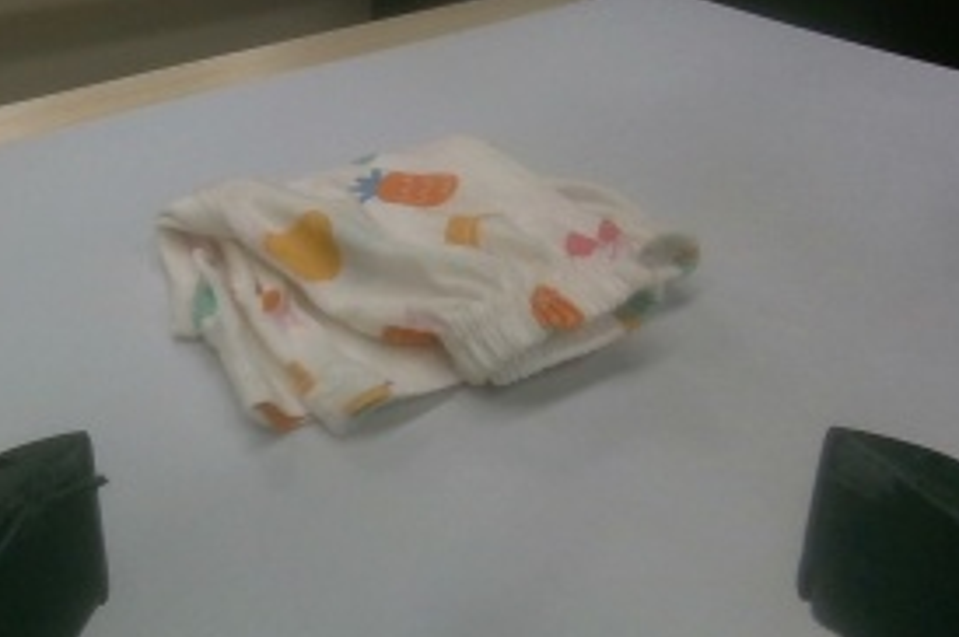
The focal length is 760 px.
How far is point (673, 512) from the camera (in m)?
0.20
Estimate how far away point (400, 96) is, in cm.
40.8
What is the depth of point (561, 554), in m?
0.19
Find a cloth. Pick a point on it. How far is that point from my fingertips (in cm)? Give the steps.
Where the fingertips would meet: pixel (439, 463), depth ≈ 11.4 cm
Cloth: pixel (397, 278), depth ≈ 24.4 cm
Ahead = object depth - fingertip depth = 24.4 - 11.4 = 13.0 cm
Right of the fingertips ≈ -0.3 cm
Down from the fingertips ≈ -5.1 cm
Total distance = sqrt(ahead^2 + right^2 + down^2) = sqrt(13.0^2 + (-0.3)^2 + (-5.1)^2) = 14.0 cm
